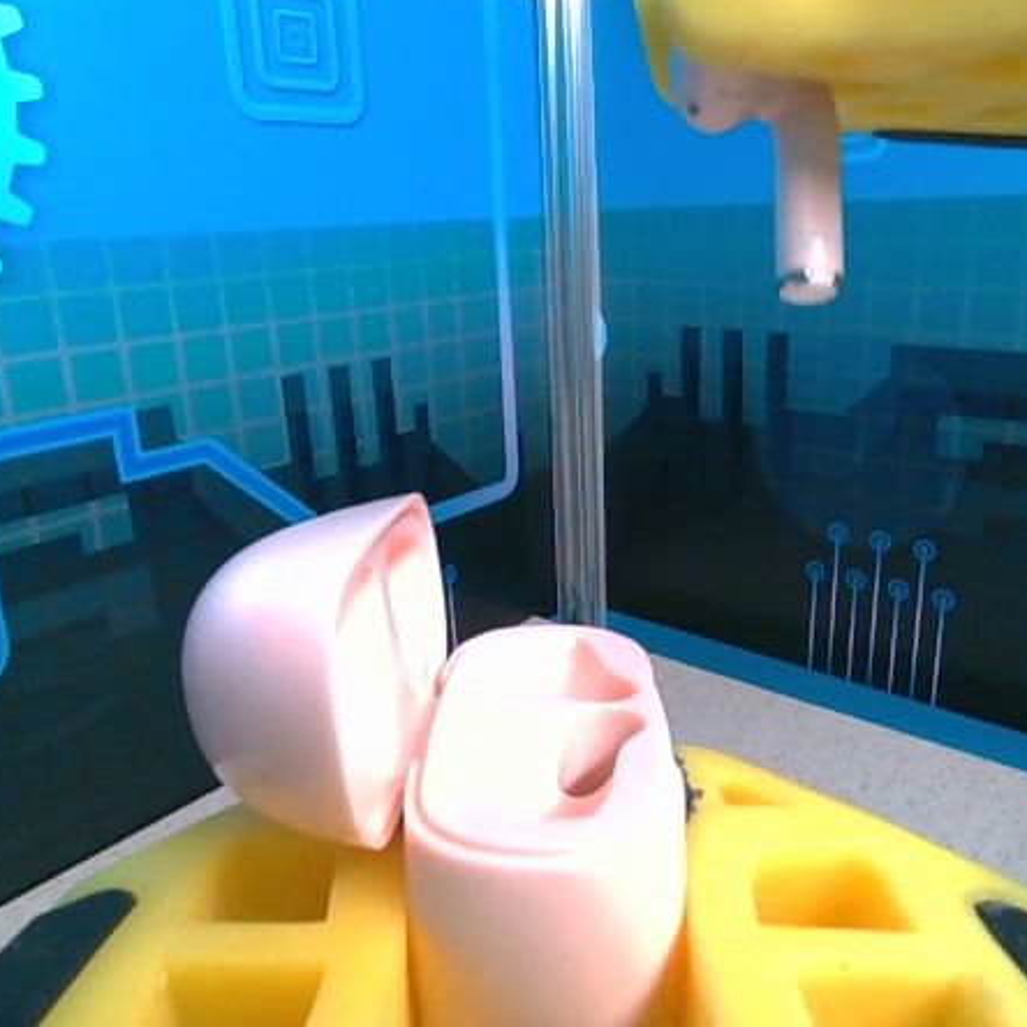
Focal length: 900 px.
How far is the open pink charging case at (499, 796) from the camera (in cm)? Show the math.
Actual size ≈ 4.3 cm
Edge pixels: (278, 532), (657, 984)
Size in pixels = √((657 − 278)² + (984 − 532)²) = 590 px
Depth = focal length × actual size / size in pixels = 900 × 4.3 / 590 = 6.6 cm
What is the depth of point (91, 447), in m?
0.57
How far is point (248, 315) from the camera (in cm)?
64.7
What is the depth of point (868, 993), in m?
0.06
